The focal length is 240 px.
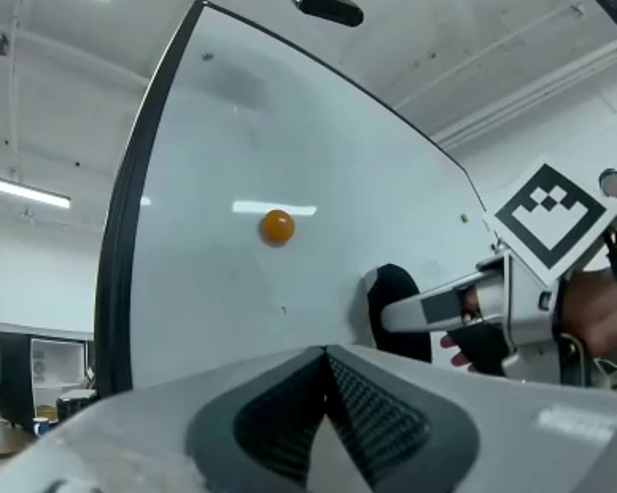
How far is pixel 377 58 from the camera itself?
6.806 ft

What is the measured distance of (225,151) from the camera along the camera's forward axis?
20.7 centimetres

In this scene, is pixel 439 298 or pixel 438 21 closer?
pixel 439 298

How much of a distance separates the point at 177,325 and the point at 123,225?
0.239 ft

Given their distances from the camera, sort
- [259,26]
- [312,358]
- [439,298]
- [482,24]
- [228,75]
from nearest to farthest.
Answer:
[312,358], [439,298], [228,75], [259,26], [482,24]

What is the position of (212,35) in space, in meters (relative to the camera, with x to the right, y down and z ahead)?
(-0.147, -0.311, 0.265)

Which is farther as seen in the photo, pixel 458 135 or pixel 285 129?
pixel 458 135

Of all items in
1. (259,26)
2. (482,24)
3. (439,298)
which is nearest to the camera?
(439,298)

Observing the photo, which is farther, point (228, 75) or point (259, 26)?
point (259, 26)

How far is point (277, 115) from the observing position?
0.908 ft

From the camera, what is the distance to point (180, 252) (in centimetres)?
15.3

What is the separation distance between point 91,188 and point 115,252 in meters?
4.204

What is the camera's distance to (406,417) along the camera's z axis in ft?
0.187

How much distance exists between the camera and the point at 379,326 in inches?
8.52

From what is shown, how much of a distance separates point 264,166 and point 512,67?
3462 millimetres

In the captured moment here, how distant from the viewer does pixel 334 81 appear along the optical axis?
0.447m

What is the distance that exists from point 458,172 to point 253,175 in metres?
0.958

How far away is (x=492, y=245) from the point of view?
2.339 feet

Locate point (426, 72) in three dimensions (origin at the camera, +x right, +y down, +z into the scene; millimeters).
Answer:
(1436, -2072, 2259)

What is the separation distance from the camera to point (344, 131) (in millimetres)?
368

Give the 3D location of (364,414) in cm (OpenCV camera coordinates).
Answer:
(2.0, 6.0, 7.7)

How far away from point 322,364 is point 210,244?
11.5 cm

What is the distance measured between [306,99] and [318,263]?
27.6cm
